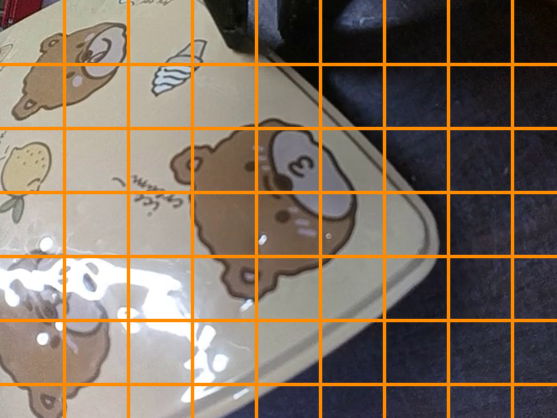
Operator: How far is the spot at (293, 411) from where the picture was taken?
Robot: 0.115 m
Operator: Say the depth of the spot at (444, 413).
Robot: 0.076 m
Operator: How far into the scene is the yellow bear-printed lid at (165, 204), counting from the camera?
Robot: 0.075 m
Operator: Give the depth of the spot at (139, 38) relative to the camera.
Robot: 0.099 m
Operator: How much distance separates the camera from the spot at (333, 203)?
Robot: 0.075 m
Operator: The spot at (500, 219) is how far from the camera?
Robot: 0.065 m
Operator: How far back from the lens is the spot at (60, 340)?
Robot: 0.062 m
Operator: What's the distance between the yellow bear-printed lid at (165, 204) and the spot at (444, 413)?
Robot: 0.097 m
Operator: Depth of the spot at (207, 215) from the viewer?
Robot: 0.074 m
